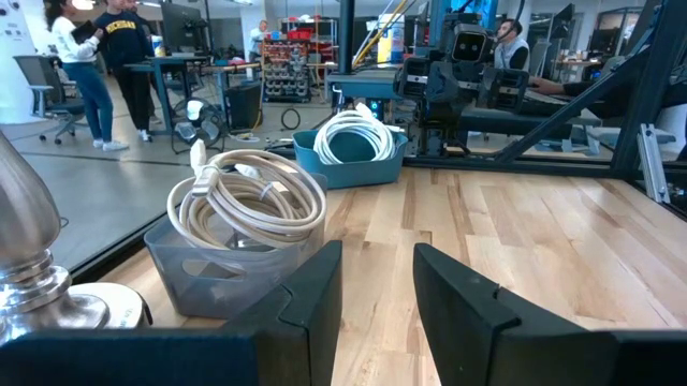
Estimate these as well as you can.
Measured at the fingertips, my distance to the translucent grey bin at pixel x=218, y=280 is 24.8 centimeters.
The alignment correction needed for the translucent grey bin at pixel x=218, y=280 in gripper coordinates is 12.7 centimeters to the left and 12.4 centimeters down.
